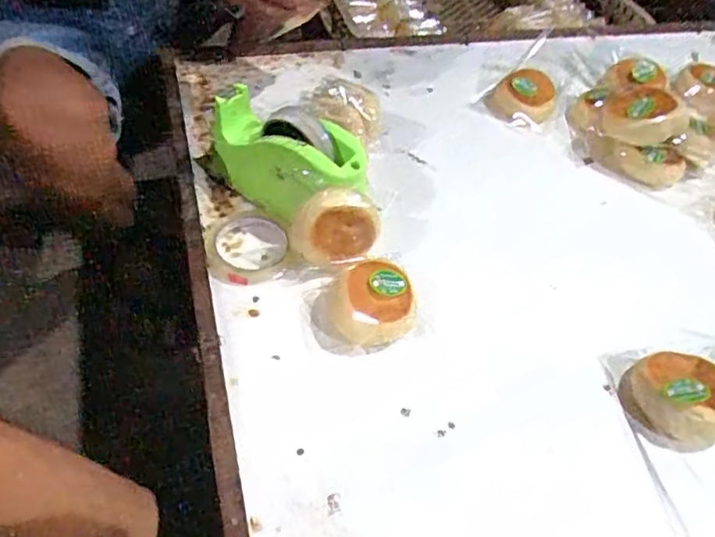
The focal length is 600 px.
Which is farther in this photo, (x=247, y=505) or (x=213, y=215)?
(x=213, y=215)

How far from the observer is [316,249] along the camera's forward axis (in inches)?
24.14

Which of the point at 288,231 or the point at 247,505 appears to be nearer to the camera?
the point at 247,505

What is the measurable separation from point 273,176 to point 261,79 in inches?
11.40

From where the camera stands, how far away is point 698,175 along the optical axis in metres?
0.779

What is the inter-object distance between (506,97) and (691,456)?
0.509 metres

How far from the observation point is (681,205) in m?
0.760

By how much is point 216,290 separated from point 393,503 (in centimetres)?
27.0

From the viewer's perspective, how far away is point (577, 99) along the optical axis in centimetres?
85.4

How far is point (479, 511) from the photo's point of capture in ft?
1.631

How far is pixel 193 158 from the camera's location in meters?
0.733

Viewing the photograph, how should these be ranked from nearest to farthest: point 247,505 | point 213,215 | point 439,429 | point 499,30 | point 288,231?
point 247,505
point 439,429
point 288,231
point 213,215
point 499,30

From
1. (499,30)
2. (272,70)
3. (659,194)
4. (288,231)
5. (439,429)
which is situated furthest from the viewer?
(499,30)

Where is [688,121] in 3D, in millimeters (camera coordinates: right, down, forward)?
(402, -179, 728)

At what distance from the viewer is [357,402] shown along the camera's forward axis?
0.549 metres

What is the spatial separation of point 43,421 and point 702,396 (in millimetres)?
565

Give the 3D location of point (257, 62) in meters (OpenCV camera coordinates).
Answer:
(-0.143, -0.295, 0.860)

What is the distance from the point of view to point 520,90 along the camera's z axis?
83.0 cm

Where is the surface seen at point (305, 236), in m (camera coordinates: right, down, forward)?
(-0.053, -0.032, 0.609)

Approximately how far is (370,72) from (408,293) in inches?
16.62

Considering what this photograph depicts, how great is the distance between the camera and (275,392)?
0.547 m

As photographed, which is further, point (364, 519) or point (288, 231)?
point (288, 231)

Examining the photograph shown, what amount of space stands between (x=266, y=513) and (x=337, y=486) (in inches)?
2.42
